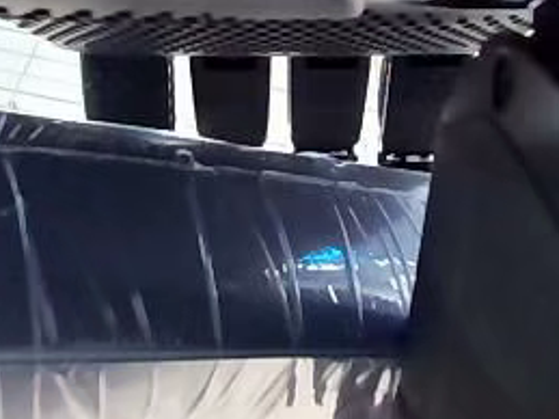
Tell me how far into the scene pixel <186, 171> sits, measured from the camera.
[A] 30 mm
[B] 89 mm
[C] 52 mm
[B]
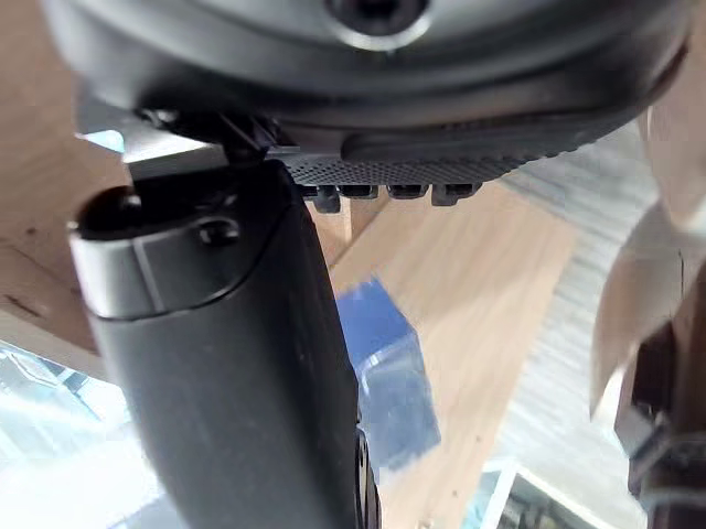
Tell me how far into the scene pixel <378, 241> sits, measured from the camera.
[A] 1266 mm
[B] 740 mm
[B]
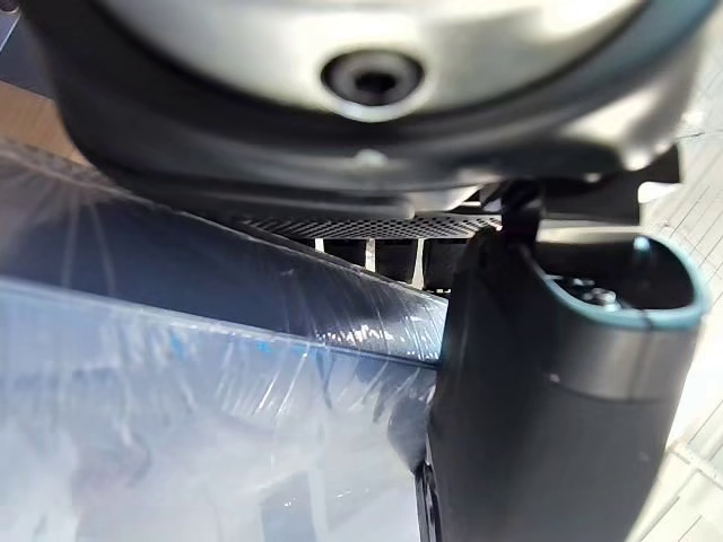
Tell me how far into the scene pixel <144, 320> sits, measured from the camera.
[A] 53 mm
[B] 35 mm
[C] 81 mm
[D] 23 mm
[A]
